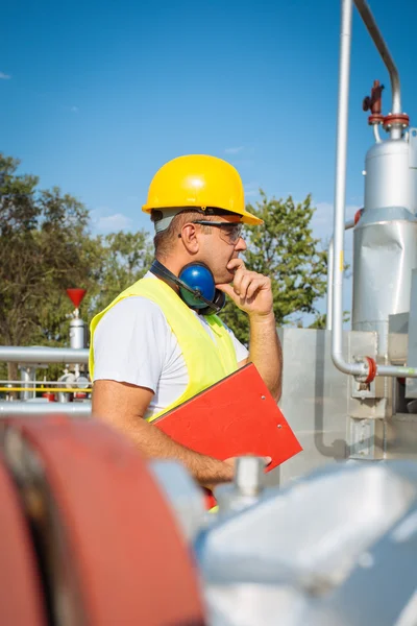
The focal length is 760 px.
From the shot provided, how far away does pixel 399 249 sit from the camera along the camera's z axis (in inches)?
215

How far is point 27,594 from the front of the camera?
0.56 metres

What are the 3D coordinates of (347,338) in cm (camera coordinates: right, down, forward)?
(99, 18, 539)

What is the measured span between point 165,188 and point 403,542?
265 cm

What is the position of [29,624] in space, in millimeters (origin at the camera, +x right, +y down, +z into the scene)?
(-132, 229, 560)

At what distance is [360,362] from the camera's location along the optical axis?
4.72 meters

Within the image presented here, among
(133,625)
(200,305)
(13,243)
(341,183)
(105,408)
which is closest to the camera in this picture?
(133,625)

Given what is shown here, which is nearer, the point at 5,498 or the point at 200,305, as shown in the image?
the point at 5,498

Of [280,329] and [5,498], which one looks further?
[280,329]

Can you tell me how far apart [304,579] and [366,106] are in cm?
599

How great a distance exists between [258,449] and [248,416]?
0.13m

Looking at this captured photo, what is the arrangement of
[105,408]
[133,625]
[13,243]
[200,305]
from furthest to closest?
[13,243]
[200,305]
[105,408]
[133,625]

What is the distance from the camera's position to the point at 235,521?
71 centimetres

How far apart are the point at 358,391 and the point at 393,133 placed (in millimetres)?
1986

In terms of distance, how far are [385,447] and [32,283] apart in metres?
25.1

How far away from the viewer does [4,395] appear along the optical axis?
870 inches

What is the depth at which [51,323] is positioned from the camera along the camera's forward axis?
29.3 m

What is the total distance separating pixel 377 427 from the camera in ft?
17.7

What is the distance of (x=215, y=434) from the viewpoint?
268cm

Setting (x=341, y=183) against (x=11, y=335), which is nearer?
(x=341, y=183)

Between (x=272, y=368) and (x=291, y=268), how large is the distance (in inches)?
975

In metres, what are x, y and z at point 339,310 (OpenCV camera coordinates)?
(0.80, -0.02, 4.63)

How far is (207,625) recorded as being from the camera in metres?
0.62
